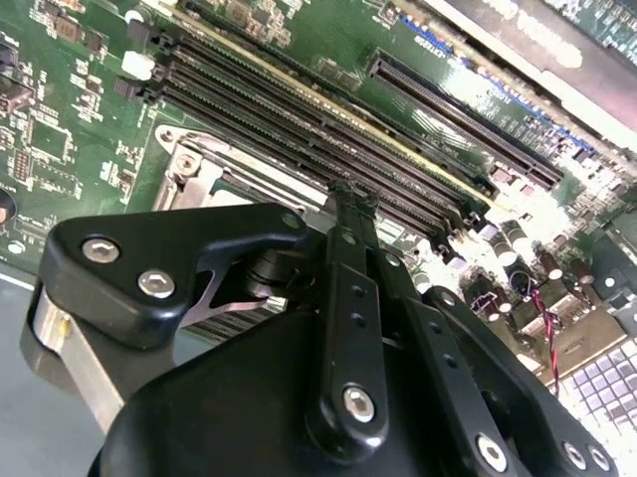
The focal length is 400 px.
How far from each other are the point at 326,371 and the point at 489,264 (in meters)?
0.15

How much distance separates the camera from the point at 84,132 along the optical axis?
6.57 inches

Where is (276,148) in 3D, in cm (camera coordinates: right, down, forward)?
(-1.6, -3.6, 16.0)

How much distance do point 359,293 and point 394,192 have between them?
0.09m

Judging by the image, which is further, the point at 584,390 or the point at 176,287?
the point at 584,390

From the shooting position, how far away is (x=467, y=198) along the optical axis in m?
0.17

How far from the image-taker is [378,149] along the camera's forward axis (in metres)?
0.16

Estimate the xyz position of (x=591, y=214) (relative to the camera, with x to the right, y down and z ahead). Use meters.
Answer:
(0.123, -0.010, 0.176)

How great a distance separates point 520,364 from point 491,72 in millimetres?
70

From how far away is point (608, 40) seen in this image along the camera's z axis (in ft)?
0.44

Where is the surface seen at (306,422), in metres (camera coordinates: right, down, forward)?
(-0.002, 0.030, 0.063)

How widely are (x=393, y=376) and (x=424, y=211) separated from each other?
0.11 meters

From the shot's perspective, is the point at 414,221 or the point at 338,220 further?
the point at 414,221

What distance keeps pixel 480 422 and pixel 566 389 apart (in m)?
0.15

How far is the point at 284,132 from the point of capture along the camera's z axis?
6.19 inches

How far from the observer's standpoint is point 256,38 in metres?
0.14

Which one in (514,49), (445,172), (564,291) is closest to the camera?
(514,49)

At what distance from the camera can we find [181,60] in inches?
5.73

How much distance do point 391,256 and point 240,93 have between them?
8.5cm

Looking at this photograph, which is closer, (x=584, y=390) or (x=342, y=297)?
(x=342, y=297)

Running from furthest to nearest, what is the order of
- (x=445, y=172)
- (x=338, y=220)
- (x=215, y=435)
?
(x=445, y=172)
(x=338, y=220)
(x=215, y=435)

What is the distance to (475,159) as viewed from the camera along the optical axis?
0.537ft

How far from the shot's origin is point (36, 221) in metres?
0.20
